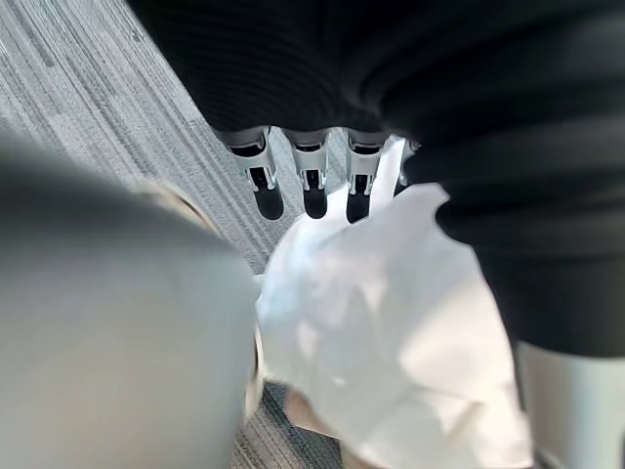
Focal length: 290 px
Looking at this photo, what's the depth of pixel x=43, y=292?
about 9.3 centimeters
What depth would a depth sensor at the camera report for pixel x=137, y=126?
about 59.1 centimeters
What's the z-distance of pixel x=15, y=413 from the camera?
about 7.9 centimeters
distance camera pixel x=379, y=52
about 5.3 centimeters
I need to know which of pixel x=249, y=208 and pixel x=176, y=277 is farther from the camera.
pixel x=249, y=208
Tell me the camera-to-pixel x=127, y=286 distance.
about 11.7 centimeters
